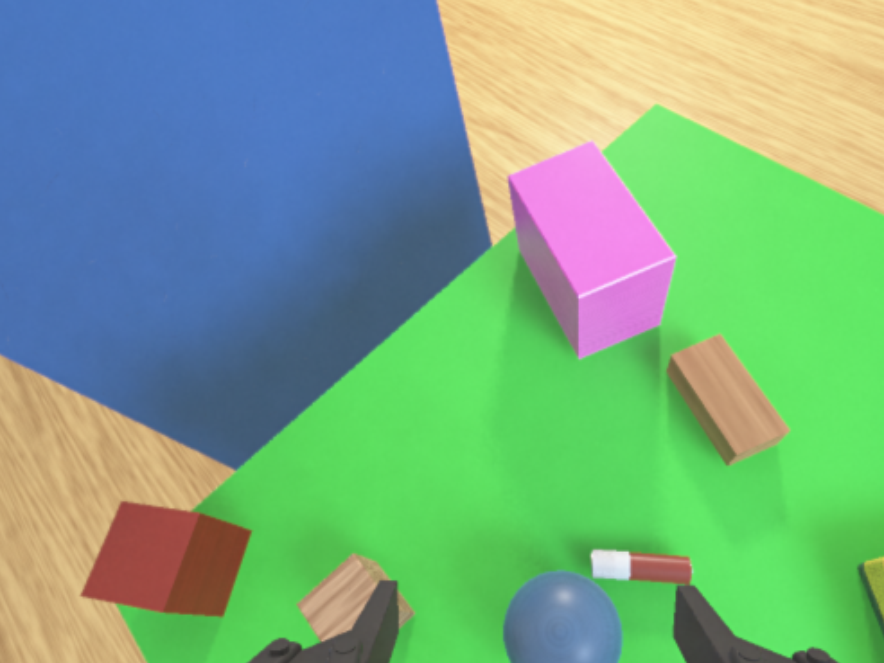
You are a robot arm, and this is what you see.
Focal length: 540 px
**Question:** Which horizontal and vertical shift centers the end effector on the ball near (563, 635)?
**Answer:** Right: 0.7 inches, then down: 2.2 inches

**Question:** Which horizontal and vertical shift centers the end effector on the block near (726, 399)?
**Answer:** Right: 4.5 inches, then up: 1.2 inches

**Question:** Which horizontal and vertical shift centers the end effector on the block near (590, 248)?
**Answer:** Right: 1.5 inches, then up: 4.4 inches

